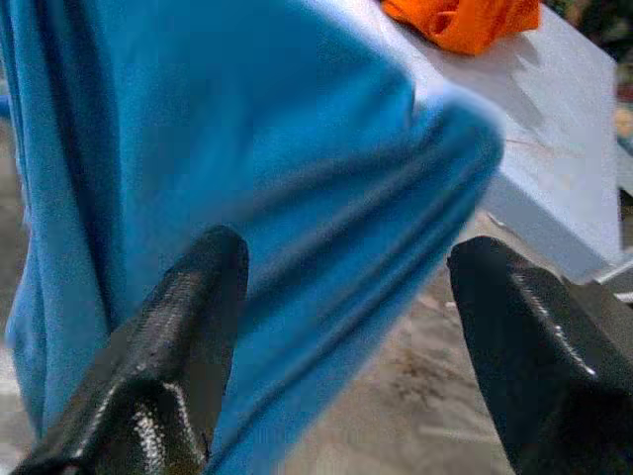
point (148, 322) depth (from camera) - 6.4 centimeters
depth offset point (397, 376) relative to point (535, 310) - 98.5 centimeters
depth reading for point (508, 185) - 39.3 centimeters
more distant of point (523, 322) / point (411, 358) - point (411, 358)
